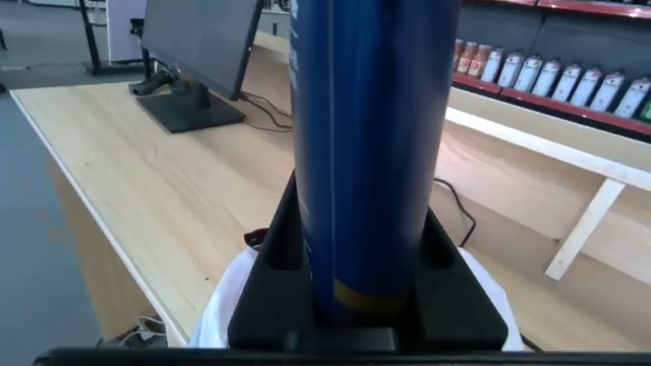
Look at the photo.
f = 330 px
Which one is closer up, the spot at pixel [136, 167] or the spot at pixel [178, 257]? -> The spot at pixel [178, 257]
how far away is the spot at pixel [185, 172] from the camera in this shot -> 21.4 inches
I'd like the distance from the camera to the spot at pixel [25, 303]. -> 51.1 inches
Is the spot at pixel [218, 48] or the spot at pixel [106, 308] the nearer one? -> The spot at pixel [218, 48]
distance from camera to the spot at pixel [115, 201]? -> 18.2 inches
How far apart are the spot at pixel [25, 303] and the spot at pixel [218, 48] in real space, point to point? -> 54.6 inches
